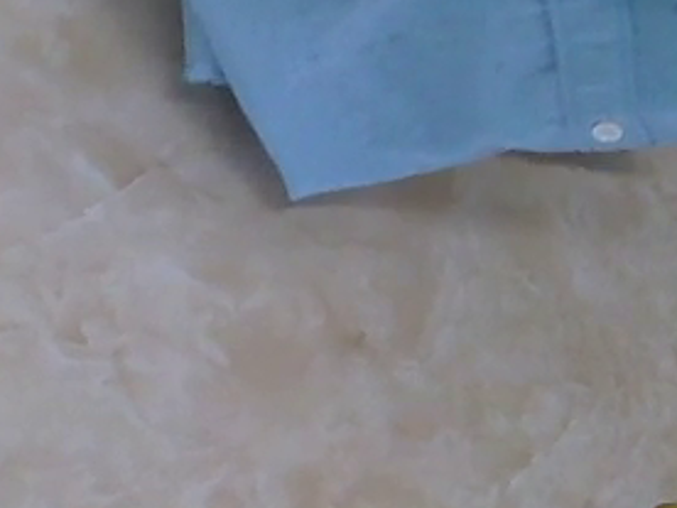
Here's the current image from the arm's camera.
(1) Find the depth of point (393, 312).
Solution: About 0.509 m.
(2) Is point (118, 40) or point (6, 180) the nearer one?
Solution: Point (6, 180).
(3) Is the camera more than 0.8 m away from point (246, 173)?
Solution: No.
